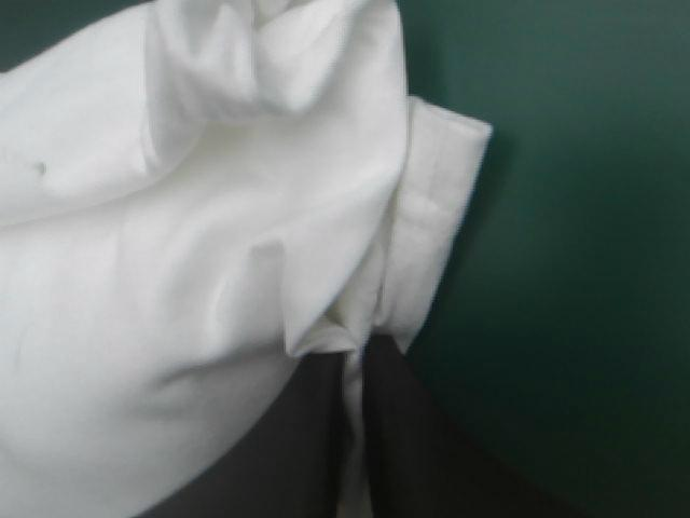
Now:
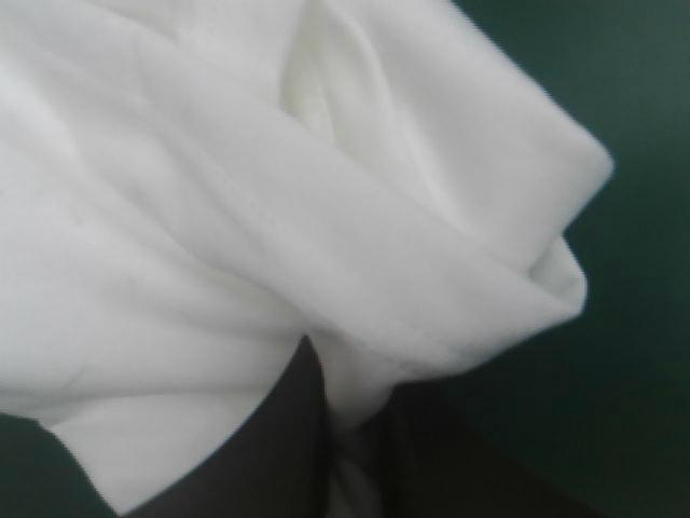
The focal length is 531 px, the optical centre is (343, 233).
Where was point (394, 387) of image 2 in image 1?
on the gripper
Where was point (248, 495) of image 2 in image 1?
on the gripper
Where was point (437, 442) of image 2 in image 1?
on the gripper
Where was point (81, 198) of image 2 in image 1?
out of view
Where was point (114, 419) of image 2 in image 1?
out of view
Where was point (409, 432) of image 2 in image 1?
on the gripper
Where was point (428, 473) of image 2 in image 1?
on the gripper
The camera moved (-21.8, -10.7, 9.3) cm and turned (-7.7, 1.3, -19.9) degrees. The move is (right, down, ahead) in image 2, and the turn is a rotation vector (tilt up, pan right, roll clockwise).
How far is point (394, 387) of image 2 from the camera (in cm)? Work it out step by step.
Match in image 1: it moves with the camera, so can't triangulate
Estimated depth ~ 9.5 cm
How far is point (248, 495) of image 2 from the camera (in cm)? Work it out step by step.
Match in image 1: it moves with the camera, so can't triangulate
Estimated depth ~ 6.3 cm
